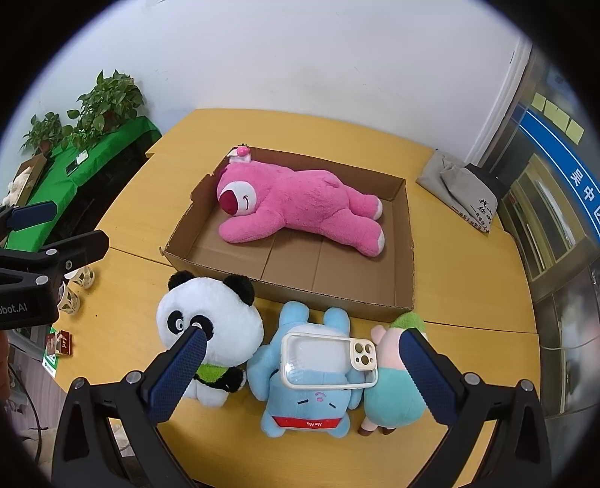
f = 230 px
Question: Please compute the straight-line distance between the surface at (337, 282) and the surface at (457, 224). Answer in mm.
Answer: 457 millimetres

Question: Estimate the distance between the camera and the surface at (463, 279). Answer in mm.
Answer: 485 millimetres

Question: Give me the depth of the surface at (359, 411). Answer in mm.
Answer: 326 millimetres

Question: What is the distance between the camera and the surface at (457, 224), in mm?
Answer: 586 millimetres

